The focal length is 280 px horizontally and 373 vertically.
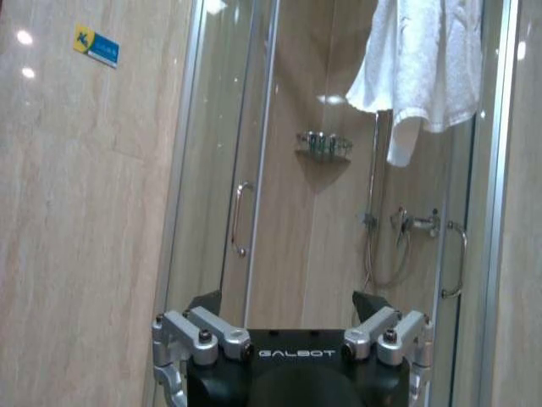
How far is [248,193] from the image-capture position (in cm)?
75.2

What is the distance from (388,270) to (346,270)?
21.7 cm

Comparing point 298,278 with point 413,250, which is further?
point 298,278

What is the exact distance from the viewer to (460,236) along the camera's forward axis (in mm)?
729

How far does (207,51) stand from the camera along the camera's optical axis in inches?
42.79

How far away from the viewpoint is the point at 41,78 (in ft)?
2.608

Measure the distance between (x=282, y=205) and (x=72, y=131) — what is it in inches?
36.06

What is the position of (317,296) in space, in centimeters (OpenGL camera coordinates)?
(23.6, -37.1, -151.3)

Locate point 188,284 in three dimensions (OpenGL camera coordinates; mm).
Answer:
(-331, -226, -1057)

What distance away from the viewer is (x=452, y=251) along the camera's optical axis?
0.725 m

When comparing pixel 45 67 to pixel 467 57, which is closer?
pixel 467 57

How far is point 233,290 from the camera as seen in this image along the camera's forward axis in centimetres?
74.2

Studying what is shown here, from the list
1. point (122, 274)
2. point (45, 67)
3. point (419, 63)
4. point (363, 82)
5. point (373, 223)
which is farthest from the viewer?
point (373, 223)

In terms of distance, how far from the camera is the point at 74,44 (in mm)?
842

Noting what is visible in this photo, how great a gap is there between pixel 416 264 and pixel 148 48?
1224 mm

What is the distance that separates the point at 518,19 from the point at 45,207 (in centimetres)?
167.1

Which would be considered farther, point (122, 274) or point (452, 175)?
point (122, 274)

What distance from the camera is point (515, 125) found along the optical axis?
0.983 m

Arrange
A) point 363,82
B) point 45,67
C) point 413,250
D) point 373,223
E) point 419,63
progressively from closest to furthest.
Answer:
point 419,63
point 363,82
point 45,67
point 413,250
point 373,223

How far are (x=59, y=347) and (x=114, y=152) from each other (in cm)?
48.8

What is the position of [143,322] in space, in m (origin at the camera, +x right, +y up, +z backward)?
(-0.477, -0.319, -0.997)

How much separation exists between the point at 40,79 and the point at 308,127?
45.67 inches

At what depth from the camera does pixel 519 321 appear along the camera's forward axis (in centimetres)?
90.4
